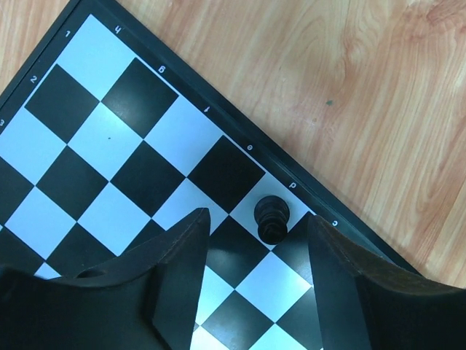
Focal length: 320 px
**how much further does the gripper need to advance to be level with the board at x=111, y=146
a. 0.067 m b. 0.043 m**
b. 0.043 m

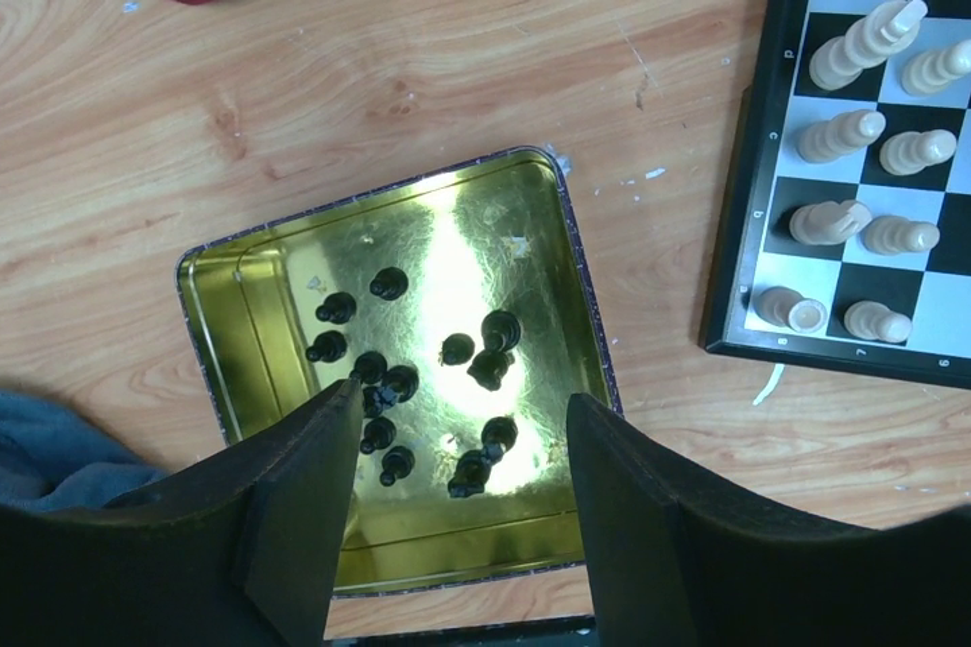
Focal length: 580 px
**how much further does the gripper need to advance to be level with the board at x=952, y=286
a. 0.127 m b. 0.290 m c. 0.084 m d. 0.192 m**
c. 0.084 m

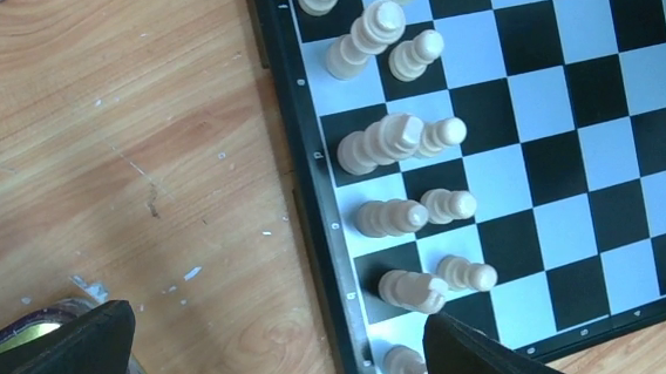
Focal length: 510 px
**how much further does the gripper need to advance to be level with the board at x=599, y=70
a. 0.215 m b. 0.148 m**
b. 0.148 m

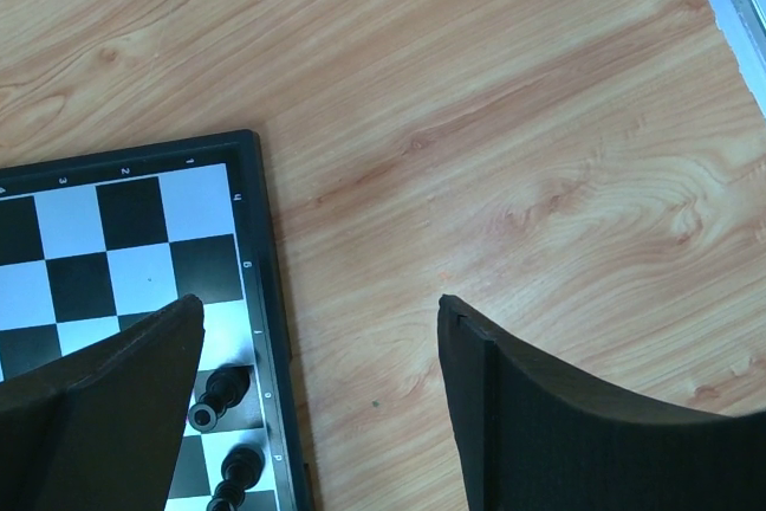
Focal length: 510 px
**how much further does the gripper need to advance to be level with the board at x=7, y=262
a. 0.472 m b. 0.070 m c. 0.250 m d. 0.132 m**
b. 0.070 m

